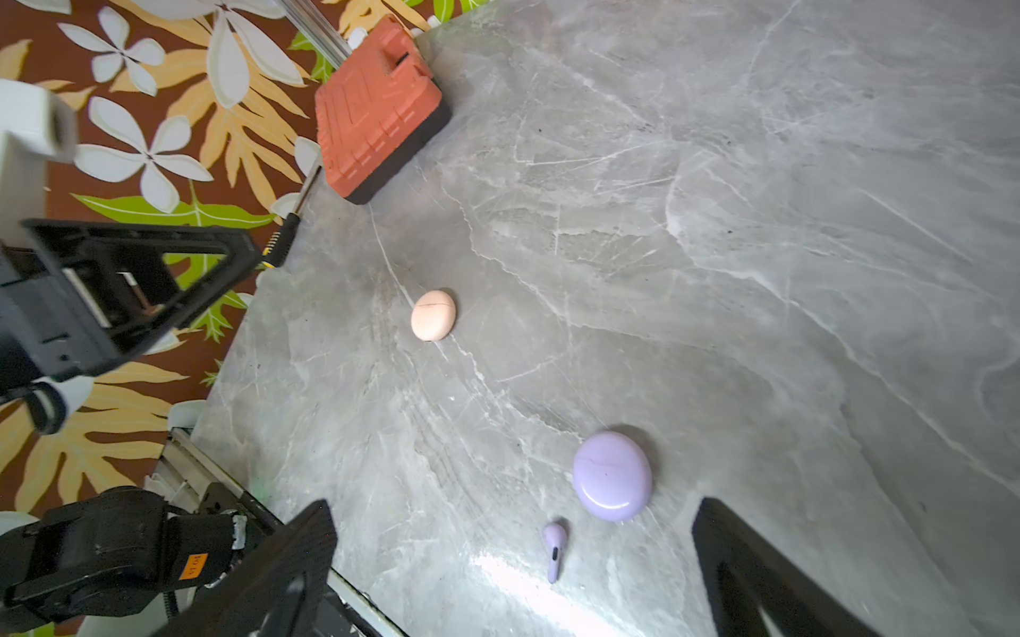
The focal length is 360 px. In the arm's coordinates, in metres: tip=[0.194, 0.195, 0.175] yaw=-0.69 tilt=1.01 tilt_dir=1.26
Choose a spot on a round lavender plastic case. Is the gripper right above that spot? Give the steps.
Round lavender plastic case: at (611, 461)
Where the gripper would land: (637, 511)
Error right in the image ≈ -0.011 m
Error up in the image ≈ 0.026 m
Image right, in the arm's axes = (cos(yaw), sin(yaw)) = (cos(-0.69), sin(-0.69)) = (0.771, -0.637)
Image up, in the arm's axes = (-sin(yaw), cos(yaw)) = (0.637, 0.771)
Move = error right × image right + error up × image up = -0.011 × (0.771, -0.637) + 0.026 × (0.637, 0.771) = (0.008, 0.027) m
New position = tip + move = (0.194, 0.195) + (0.008, 0.027) = (0.202, 0.222) m
Distance to move = √(0.008² + 0.027²) = 0.028 m
Lined up (within 0.02 m)? 0.028 ≥ 0.02, so no
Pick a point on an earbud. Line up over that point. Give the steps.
Earbud: at (554, 534)
Where the gripper would land: (637, 511)
Error right in the image ≈ -0.057 m
Error up in the image ≈ -0.014 m
Image right, in the arm's axes = (cos(yaw), sin(yaw)) = (cos(-0.69), sin(-0.69)) = (0.771, -0.637)
Image up, in the arm's axes = (-sin(yaw), cos(yaw)) = (0.637, 0.771)
Move = error right × image right + error up × image up = -0.057 × (0.771, -0.637) + (-0.014) × (0.637, 0.771) = (-0.053, 0.026) m
New position = tip + move = (0.194, 0.195) + (-0.053, 0.026) = (0.141, 0.221) m
Distance to move = √((-0.053)² + 0.026²) = 0.059 m
Lined up before the move (within 0.02 m)? 0.059 ≥ 0.02, so no
